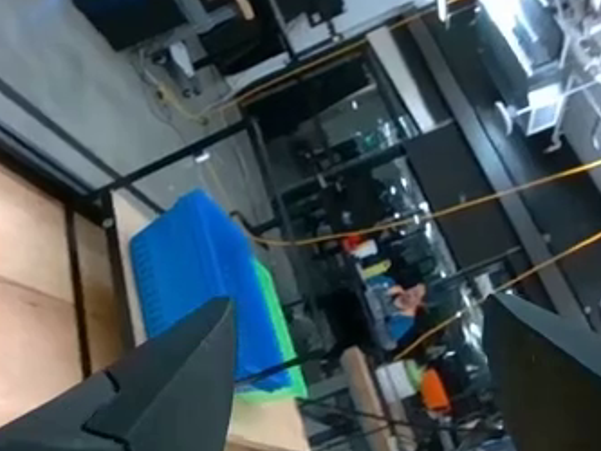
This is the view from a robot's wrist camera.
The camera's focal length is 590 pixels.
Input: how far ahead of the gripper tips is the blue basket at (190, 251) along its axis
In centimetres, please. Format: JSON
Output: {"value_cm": 31.0}
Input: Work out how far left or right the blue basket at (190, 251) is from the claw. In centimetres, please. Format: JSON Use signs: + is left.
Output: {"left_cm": 9.9}
